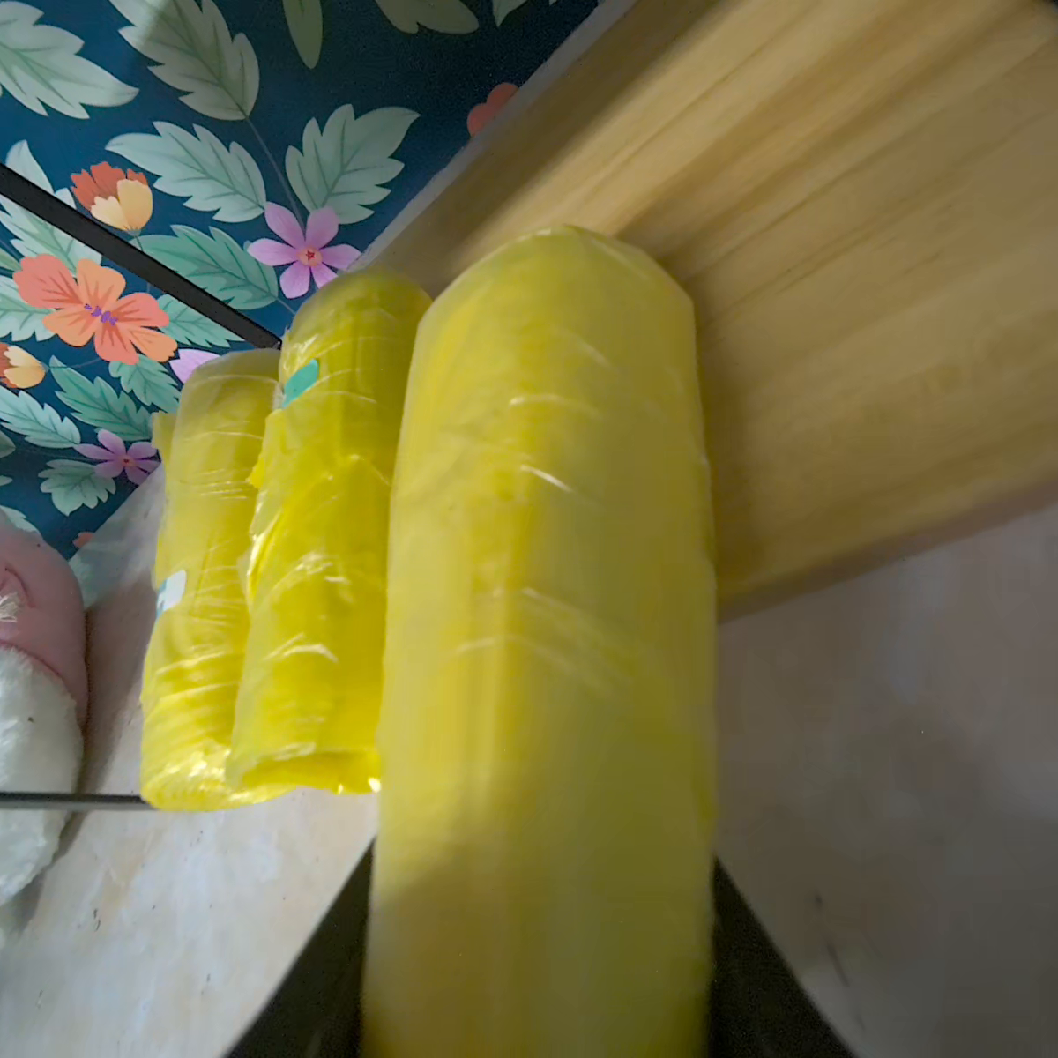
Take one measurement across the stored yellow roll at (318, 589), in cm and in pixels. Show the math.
Real size ≈ 13.6 cm
Opposite edges: (298, 785), (352, 274)
Apparent size = √((352 - 298)² + (785 - 274)²) = 514 px
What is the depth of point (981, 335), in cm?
10.3
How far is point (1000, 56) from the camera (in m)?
0.117
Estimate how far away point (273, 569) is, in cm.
13.7
